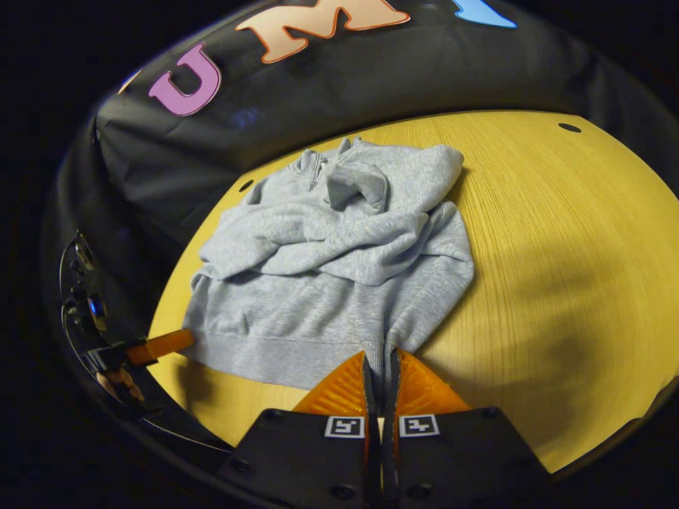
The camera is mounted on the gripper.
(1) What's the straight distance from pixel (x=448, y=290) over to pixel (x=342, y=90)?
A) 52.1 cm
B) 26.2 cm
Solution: A
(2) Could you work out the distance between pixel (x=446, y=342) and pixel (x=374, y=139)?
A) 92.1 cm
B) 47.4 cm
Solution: B
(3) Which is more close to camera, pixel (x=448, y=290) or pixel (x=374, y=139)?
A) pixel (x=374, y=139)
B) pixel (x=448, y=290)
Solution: B
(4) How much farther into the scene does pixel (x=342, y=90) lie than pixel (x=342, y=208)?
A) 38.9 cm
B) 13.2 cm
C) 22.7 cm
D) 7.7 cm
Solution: B
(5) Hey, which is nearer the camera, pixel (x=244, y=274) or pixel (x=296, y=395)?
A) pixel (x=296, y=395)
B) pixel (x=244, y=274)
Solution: A
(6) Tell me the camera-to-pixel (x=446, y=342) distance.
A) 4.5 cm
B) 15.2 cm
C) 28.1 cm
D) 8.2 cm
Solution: B
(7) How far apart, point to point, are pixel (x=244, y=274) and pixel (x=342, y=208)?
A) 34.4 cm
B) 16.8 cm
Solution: B
